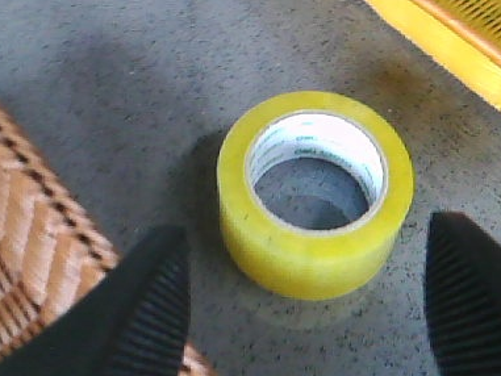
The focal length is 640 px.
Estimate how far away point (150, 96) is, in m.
0.45
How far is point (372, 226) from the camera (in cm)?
35.2
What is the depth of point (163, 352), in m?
0.10
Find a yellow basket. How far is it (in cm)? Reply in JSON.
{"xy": [495, 3], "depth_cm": 51.5}
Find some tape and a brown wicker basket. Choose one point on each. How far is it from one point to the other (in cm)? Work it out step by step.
Tape: at (295, 262), depth ≈ 33.9 cm
Brown wicker basket: at (3, 250), depth ≈ 35.9 cm
Gap across the image ≈ 16.2 cm
Depth gap = 35.9 - 33.9 = 2.0 cm
Distance = √(gap across the image² + depth gap²) = √(16.2² + 2.0²) = 16.3 cm
